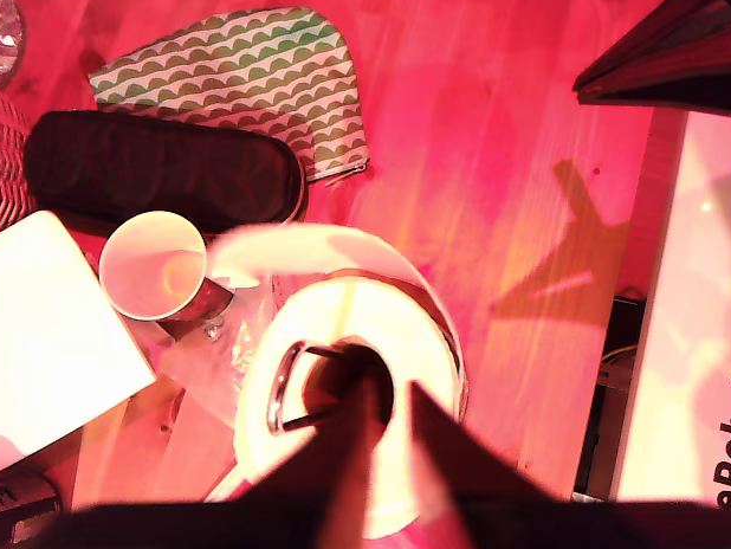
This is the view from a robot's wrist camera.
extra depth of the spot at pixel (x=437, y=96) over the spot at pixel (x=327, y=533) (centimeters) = 38.9
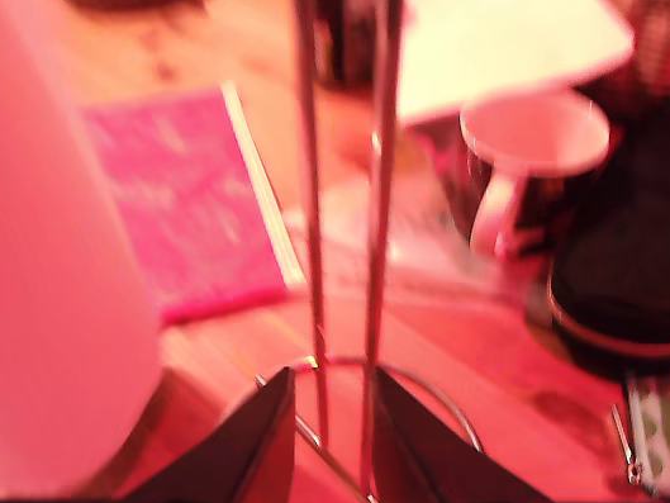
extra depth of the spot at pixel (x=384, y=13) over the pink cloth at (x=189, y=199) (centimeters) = 7.1
